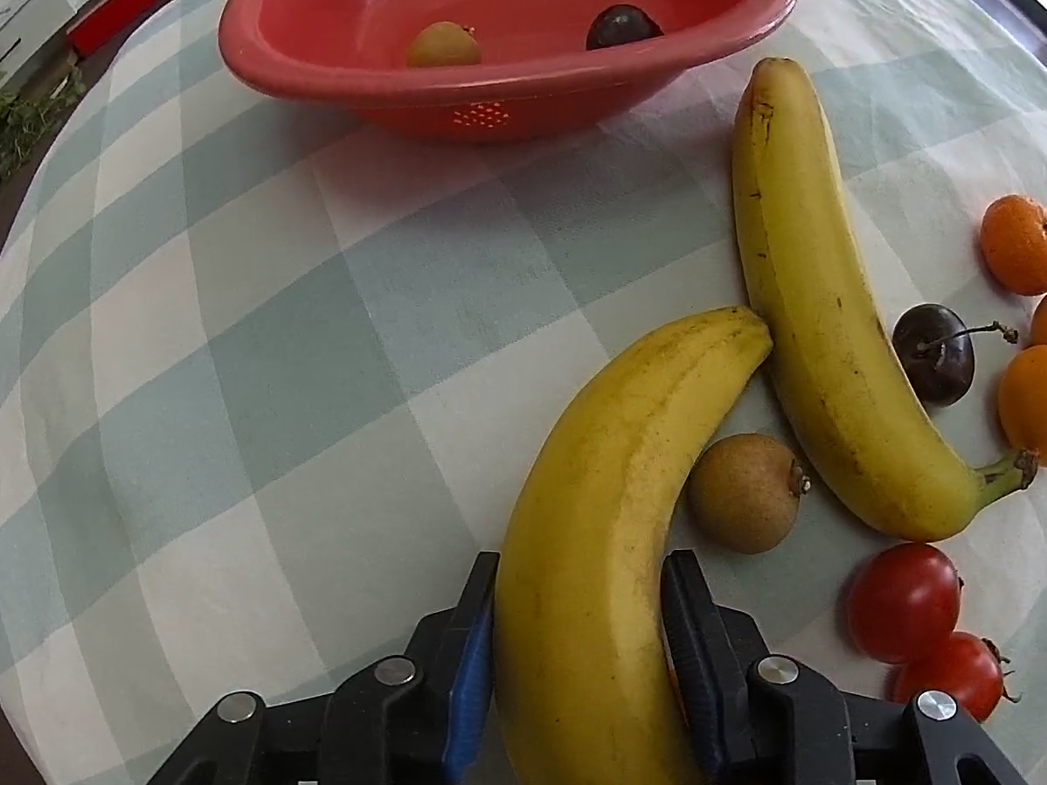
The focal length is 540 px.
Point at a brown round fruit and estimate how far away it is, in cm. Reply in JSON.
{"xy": [742, 492], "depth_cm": 12.2}
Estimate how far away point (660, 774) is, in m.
0.075
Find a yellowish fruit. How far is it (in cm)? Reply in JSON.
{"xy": [445, 46], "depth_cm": 15.1}
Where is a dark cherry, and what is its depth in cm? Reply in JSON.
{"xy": [934, 365], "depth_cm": 13.2}
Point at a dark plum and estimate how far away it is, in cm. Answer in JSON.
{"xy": [624, 29], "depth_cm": 14.7}
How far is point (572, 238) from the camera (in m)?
0.157
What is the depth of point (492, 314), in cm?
15.2
